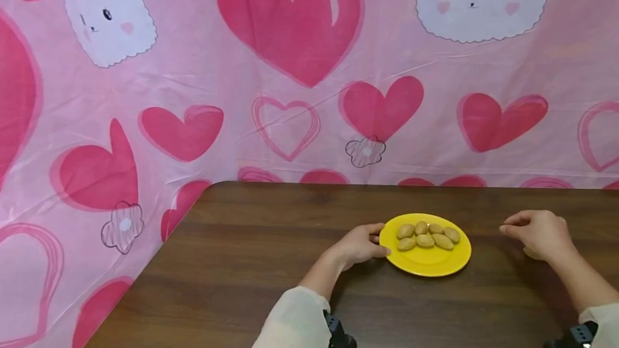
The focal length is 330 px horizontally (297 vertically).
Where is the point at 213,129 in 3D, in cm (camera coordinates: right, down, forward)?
(-19.2, -10.1, 67.6)

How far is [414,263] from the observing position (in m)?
0.53

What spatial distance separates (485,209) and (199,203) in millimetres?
588

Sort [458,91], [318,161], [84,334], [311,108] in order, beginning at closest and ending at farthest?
[84,334] → [458,91] → [311,108] → [318,161]

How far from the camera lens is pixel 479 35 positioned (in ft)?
1.60

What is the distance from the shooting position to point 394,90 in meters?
0.58

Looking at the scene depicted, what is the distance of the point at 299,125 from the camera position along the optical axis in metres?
0.68

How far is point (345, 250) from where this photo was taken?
0.48 metres

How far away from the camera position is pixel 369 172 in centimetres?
70.9

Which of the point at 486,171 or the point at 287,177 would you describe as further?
the point at 287,177

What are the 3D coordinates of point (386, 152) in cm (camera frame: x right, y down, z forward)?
(16.1, -5.0, 67.1)

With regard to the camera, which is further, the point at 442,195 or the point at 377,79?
the point at 442,195

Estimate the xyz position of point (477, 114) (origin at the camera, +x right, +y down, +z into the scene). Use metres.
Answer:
(0.299, -0.118, 0.564)

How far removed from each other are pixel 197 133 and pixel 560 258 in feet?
2.06

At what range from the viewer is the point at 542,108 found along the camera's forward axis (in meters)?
0.55

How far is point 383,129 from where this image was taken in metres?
0.63

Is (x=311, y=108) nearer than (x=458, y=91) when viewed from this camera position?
No

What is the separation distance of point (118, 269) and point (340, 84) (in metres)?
0.49

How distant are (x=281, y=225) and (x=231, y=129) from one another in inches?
9.80

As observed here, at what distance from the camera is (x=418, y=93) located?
0.58m

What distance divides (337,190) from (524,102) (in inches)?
16.03

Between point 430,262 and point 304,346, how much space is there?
0.26 meters

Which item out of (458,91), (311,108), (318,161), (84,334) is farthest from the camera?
(318,161)
